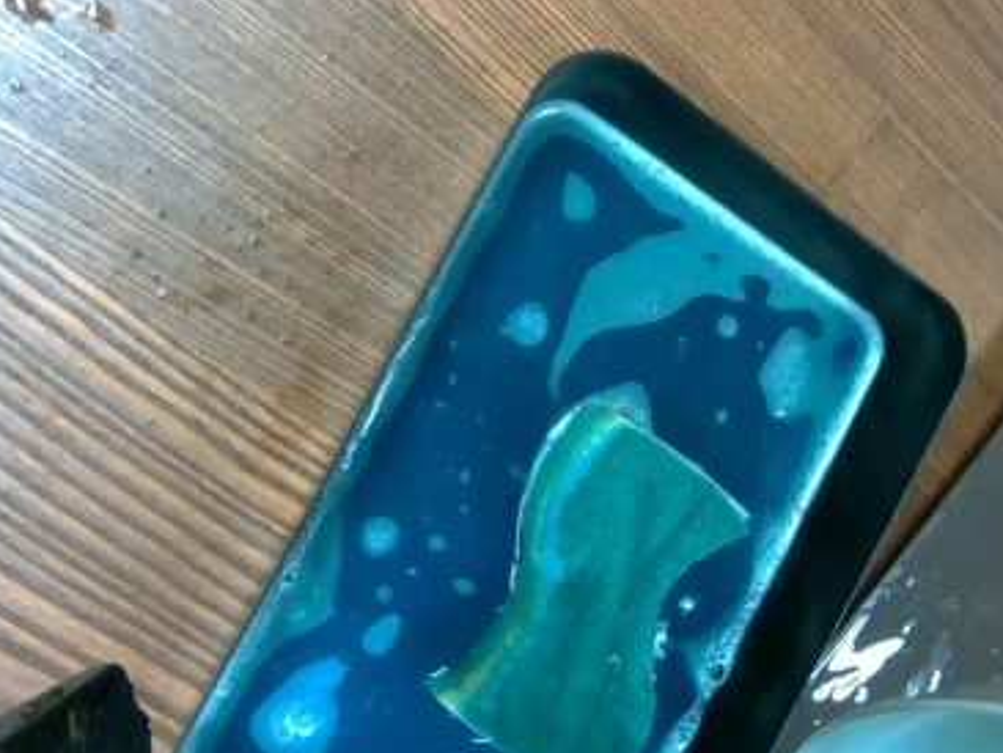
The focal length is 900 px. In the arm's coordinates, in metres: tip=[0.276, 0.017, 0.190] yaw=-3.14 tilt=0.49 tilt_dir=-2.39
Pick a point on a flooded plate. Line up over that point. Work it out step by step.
Flooded plate: pixel (660, 298)
Spot straight below the gripper: (358, 425)
Offset right in the image: about 0.103 m
Offset up in the image: about 0.040 m
Image right, in the arm's axes = (cos(yaw), sin(yaw)) = (cos(-3.14), sin(-3.14)) = (-1.000, -0.002)
Image up, in the arm's axes = (-sin(yaw), cos(yaw)) = (0.002, -1.000)
Move = offset right * image right + offset up * image up = 0.103 * (-1.000, -0.002) + 0.040 * (0.002, -1.000) = (-0.103, -0.040) m
New position = tip + move = (0.276, 0.017) + (-0.103, -0.040) = (0.173, -0.023) m
Length of the move = sqrt((-0.103)^2 + (-0.040)^2) = 0.110 m
Lined up before moving (within 0.02 m)? 0.110 >= 0.02, so no
